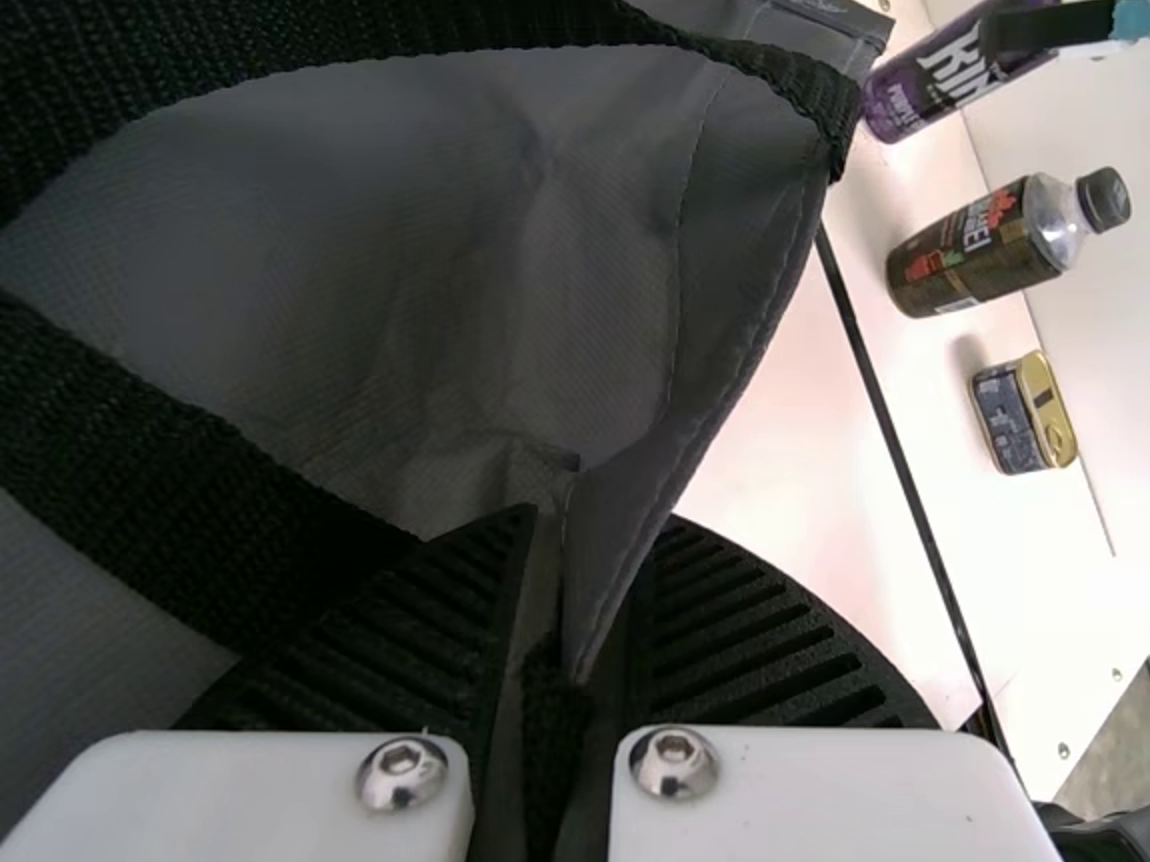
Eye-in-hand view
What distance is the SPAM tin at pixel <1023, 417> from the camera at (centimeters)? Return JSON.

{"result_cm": 64.5}

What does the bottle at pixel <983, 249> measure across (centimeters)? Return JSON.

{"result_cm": 7.4}

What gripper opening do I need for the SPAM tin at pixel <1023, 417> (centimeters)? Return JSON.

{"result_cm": 7.3}

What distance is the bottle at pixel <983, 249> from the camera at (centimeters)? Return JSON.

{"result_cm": 55.6}

